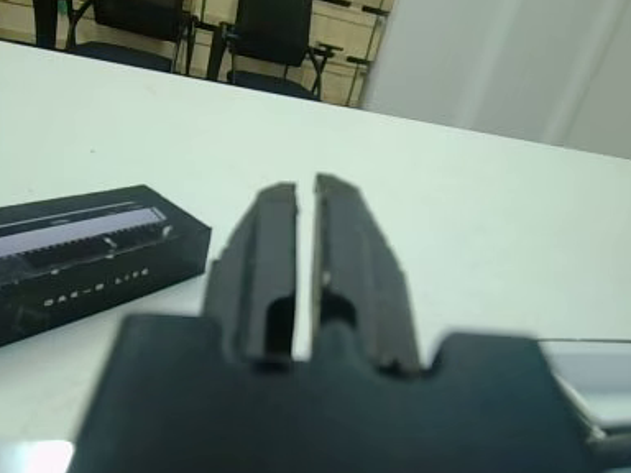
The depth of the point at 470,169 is 53.1cm.
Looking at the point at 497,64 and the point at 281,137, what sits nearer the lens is the point at 281,137.
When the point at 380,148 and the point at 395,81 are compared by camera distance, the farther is the point at 395,81.
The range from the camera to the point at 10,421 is 14.2cm.
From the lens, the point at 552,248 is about 39.2cm away.
